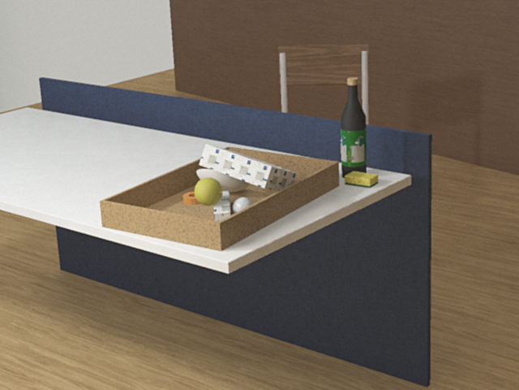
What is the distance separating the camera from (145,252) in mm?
4160

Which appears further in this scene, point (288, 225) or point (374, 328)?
point (374, 328)

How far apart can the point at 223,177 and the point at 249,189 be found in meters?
0.144

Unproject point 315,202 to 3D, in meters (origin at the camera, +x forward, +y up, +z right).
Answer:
(2.926, -0.022, 0.157)

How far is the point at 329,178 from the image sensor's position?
300.7 centimetres

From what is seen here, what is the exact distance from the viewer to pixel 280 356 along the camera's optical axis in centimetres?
368.1

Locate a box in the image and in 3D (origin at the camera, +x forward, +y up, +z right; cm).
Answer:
(246, 168), at (279.4, 7.1, -3.4)

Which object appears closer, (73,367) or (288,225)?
(288,225)

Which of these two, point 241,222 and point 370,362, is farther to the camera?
point 370,362

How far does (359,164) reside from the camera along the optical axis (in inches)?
122.20

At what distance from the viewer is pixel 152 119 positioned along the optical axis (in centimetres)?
392.6

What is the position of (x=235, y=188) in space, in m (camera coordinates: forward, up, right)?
(2.979, 0.020, -0.069)

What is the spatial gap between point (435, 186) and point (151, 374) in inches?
93.31

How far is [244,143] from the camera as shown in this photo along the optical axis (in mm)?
3654

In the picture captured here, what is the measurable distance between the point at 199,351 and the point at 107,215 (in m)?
1.106

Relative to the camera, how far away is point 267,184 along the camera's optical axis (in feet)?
9.081

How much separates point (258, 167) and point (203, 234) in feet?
0.908

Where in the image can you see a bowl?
[225, 179]

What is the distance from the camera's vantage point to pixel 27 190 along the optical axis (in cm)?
316.1
